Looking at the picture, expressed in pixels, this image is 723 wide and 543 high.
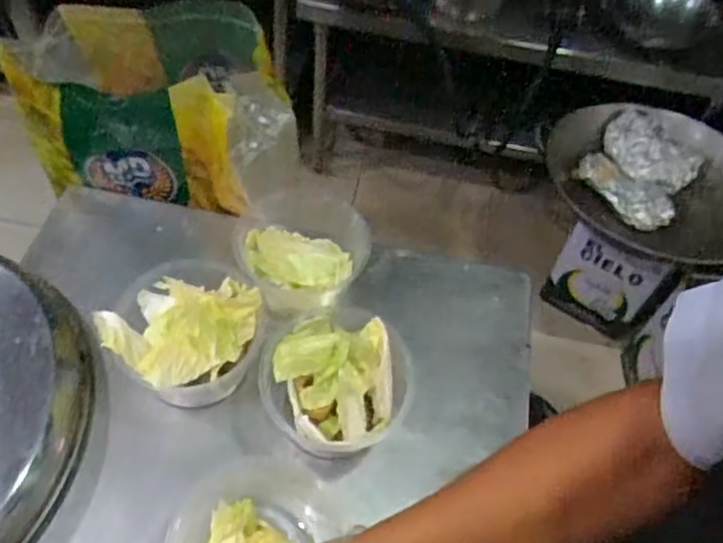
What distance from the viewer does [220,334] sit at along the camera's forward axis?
63.8 centimetres

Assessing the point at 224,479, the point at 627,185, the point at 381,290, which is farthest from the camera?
the point at 627,185

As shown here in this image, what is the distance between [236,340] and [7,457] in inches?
8.93

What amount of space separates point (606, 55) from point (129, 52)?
105.7cm

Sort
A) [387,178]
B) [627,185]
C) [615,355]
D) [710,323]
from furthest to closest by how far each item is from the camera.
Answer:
1. [387,178]
2. [615,355]
3. [627,185]
4. [710,323]

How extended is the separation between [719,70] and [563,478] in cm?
131.3

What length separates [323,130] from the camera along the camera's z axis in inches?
72.72

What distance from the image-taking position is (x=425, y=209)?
6.166ft

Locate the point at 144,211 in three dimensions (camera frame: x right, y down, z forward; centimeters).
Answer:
(-26.8, -7.4, 82.1)

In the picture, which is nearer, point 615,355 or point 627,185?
point 627,185

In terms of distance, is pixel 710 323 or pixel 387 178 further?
pixel 387 178

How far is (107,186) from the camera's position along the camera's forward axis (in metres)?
0.824

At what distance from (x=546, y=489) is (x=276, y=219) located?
0.478 metres

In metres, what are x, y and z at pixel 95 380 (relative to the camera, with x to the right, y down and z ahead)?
(-0.273, 0.112, 0.687)

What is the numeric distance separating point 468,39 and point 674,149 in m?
0.528

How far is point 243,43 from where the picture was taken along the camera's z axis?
80.3cm

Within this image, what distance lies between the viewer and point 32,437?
0.619 meters

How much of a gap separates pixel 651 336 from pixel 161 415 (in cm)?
122.8

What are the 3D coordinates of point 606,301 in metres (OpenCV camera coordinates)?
(0.583, 0.072, 1.592)

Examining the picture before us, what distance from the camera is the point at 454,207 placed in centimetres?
189.2

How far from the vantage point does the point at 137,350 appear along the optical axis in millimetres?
633

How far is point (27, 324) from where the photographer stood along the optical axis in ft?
2.241
